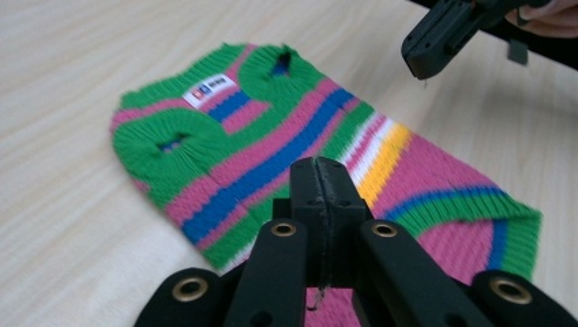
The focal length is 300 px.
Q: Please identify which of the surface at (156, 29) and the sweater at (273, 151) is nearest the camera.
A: sweater at (273, 151)
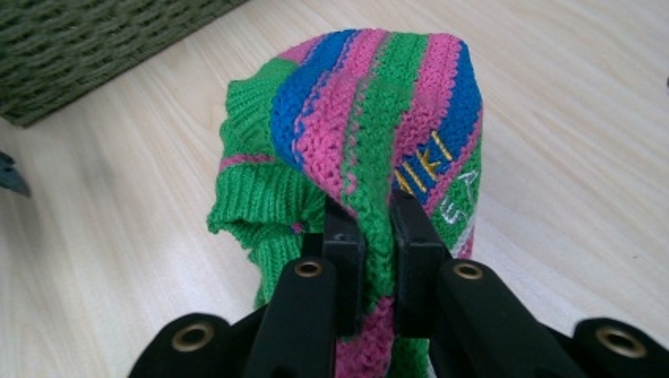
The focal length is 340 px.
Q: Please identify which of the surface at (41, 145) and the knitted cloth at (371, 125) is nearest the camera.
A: knitted cloth at (371, 125)
